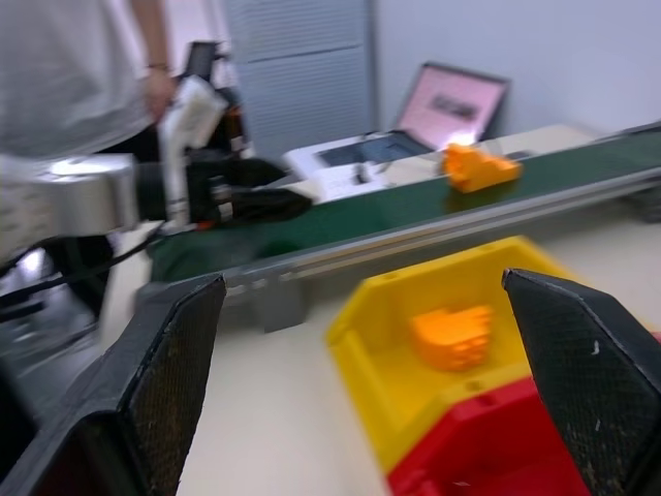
- How far into the scene is the spot at pixel (302, 364), counting from the camera? Use mm.
- 342 mm.
- Point to the person.
- (82, 63)
